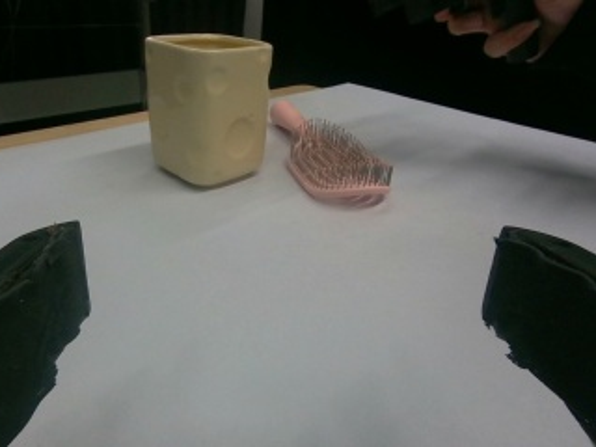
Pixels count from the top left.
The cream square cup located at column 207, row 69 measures 3.8 inches across.
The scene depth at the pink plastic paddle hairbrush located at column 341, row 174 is 13.9 inches.
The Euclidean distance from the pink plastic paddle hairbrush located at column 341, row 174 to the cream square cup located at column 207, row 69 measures 5.7 inches.
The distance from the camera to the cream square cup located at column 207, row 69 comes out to 11.2 inches.
